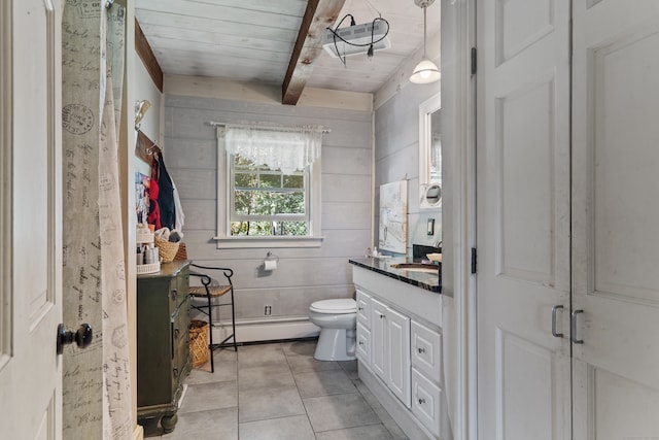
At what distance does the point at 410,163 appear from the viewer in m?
3.02

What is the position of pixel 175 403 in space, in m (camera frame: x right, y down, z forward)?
(-0.88, 1.05, 2.03)

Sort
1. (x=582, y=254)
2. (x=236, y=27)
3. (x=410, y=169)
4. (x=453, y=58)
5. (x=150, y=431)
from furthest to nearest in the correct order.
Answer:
(x=410, y=169)
(x=236, y=27)
(x=150, y=431)
(x=453, y=58)
(x=582, y=254)

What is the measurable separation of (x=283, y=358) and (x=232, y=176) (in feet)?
5.76

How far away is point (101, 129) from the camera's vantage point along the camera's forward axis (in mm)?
1189

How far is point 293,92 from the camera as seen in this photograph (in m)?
3.27

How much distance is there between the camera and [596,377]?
933 millimetres

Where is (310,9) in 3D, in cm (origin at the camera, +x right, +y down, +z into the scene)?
(-11, -125, 211)

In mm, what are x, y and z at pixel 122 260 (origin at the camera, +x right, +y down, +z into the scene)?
(-753, 146, 1284)

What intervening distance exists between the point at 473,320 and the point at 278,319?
2464 millimetres

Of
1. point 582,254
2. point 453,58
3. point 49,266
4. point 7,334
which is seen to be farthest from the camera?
point 453,58

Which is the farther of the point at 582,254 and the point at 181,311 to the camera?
the point at 181,311

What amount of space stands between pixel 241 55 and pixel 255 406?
2629 millimetres

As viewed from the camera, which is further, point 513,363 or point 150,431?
point 150,431

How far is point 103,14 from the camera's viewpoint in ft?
3.76

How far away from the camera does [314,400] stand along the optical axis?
7.73ft

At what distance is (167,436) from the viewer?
1.98 m

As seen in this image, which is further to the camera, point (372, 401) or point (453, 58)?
point (372, 401)

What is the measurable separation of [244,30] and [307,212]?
5.79ft

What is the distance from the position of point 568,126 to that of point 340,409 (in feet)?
6.62

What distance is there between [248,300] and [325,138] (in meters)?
1.80

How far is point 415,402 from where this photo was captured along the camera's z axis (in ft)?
5.99

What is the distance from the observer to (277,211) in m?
3.62
